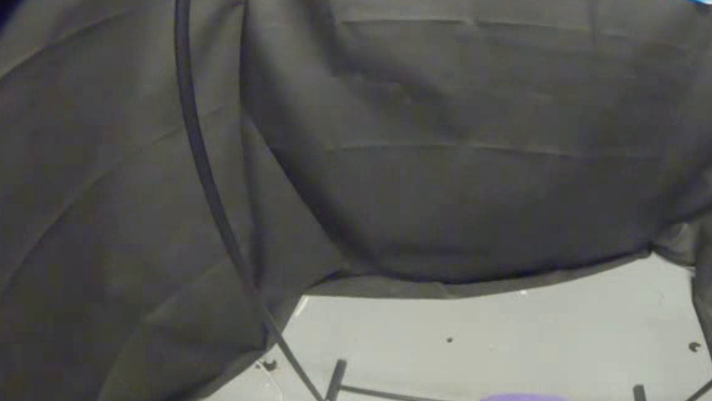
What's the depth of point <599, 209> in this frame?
Relative to the camera, point <599, 209> sits at a depth of 95.3 cm.
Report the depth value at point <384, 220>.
The distance from the camera to point <384, 220> is 118.7 cm.
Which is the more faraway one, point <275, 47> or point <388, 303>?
Of the two, point <275, 47> and point <388, 303>, the farther is point <388, 303>.
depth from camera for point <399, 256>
The distance from the camera to point <399, 256> is 126.1 cm.
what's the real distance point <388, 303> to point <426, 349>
The segment joining point <388, 303> and point <426, 349> has a length of 22.3 cm.
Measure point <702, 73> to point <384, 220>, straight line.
Taking depth into account, point <702, 73> and point <384, 220> are 99.5 cm apart.
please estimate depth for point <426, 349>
Looking through the camera, point <426, 349> is about 101.4 cm away.
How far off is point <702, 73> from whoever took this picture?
In this image, the depth of point <702, 73> is roughly 63.0 cm.
